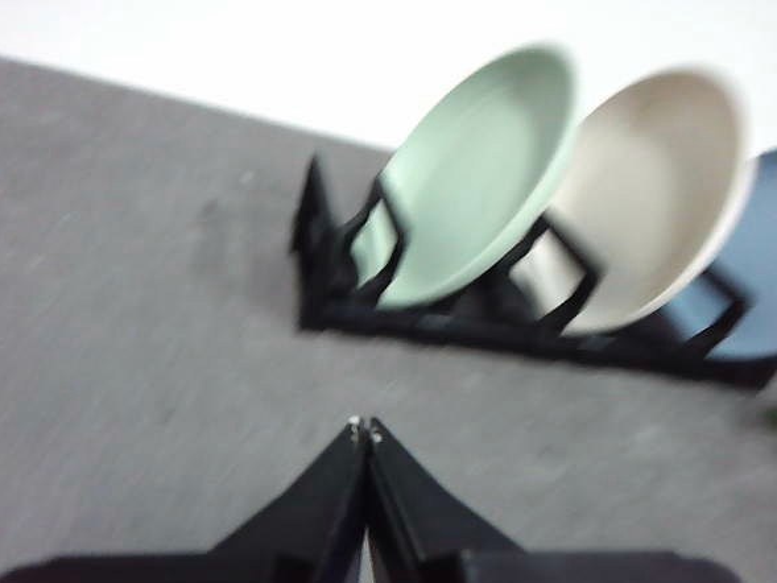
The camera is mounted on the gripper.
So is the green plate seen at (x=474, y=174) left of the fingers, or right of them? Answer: Right.
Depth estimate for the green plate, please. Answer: Roughly 45.0 cm.
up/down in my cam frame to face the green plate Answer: Up.
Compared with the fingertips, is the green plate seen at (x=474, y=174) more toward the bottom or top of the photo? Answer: Top.
